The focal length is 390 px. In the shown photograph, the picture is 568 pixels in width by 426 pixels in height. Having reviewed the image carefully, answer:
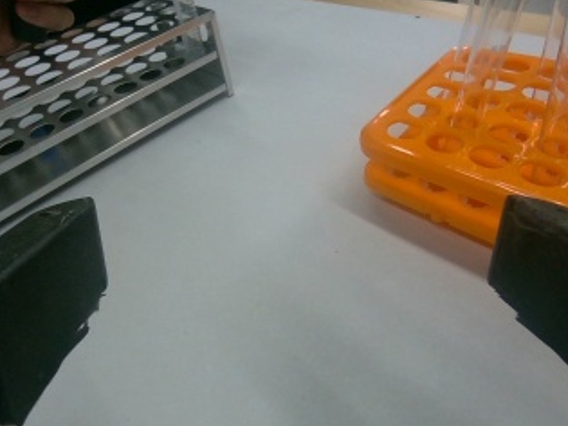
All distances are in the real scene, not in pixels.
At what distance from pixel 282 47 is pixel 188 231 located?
0.848 feet

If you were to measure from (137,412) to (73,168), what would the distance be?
19.0 centimetres

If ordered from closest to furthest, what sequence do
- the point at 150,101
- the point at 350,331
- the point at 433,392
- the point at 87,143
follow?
1. the point at 433,392
2. the point at 350,331
3. the point at 87,143
4. the point at 150,101

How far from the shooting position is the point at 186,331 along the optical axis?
0.198 m

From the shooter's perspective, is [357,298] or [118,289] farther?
[118,289]

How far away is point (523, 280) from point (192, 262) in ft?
0.597

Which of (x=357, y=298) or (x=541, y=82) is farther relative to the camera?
(x=541, y=82)

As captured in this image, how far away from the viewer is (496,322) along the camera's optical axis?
0.600ft

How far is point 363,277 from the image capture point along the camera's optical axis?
0.208 m

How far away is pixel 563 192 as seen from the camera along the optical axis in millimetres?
168

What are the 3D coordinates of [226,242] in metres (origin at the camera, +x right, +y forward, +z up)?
(-0.035, 0.236, -0.018)

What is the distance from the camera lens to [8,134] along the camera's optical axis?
26.8 cm

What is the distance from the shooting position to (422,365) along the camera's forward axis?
0.173m

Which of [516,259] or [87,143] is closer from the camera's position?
[516,259]

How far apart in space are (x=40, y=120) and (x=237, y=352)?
0.223m

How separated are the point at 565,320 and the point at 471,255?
146mm

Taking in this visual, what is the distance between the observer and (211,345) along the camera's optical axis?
191mm

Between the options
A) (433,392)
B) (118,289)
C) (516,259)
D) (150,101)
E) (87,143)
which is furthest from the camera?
(150,101)

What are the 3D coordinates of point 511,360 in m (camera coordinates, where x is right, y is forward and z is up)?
(0.097, 0.170, -0.063)

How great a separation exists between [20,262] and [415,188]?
0.192m

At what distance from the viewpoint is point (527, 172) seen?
0.181m

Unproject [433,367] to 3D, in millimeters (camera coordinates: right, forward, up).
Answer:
(65, 172, -67)

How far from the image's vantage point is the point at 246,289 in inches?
8.30
